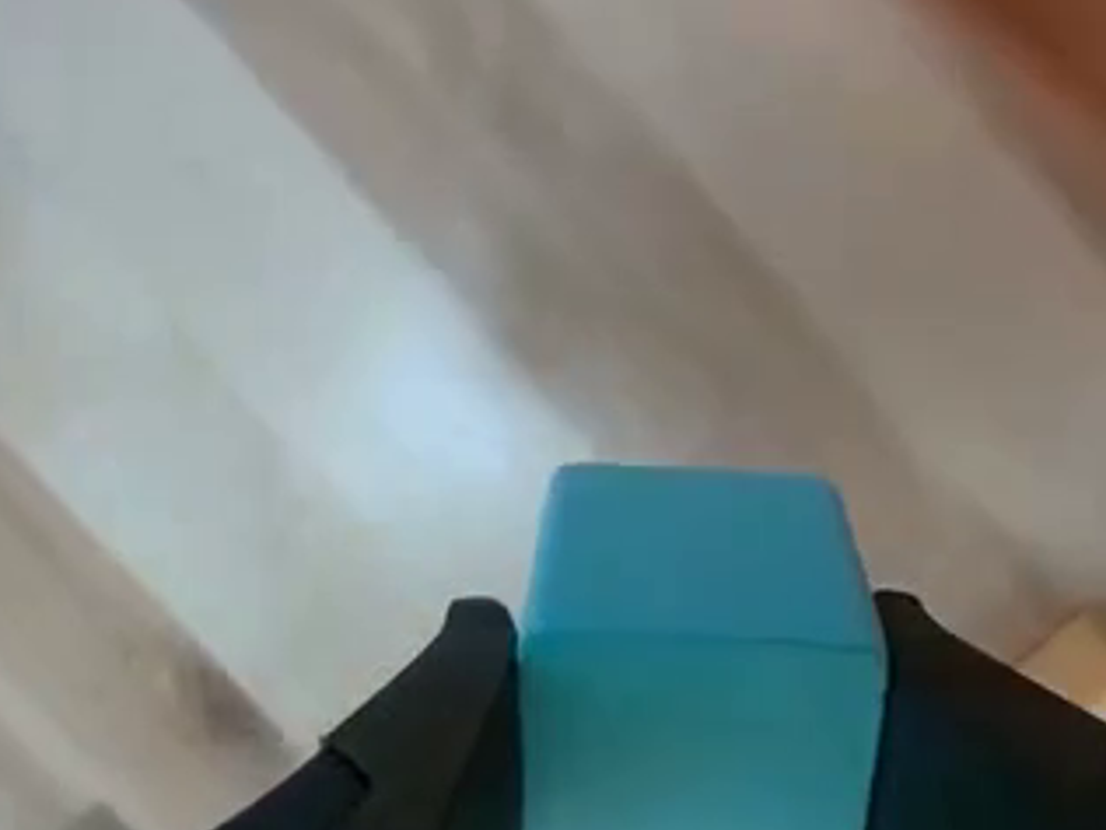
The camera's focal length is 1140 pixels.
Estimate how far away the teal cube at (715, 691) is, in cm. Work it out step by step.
Real size ≈ 2.9 cm
Endpoints: (523, 680), (883, 701)
Size in the image = sqrt((883 - 523)^2 + (701 - 680)^2) = 361 px
Distance from the camera = focal length * real size / size in the image = 1140 * 2.9 / 361 = 9.2 cm
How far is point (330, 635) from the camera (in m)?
0.23
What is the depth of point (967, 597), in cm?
21.3
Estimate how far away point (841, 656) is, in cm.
8.8
